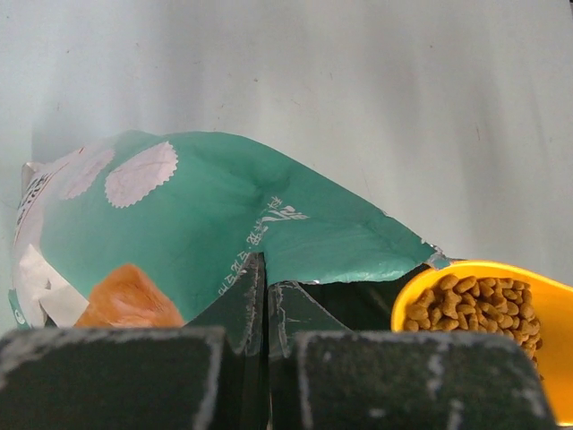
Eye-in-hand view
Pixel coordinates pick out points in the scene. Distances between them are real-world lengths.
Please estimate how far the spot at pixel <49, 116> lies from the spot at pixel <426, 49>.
20.3 inches
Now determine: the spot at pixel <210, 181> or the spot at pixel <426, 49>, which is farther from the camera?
the spot at pixel <426, 49>
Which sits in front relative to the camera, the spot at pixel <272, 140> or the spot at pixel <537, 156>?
the spot at pixel <272, 140>
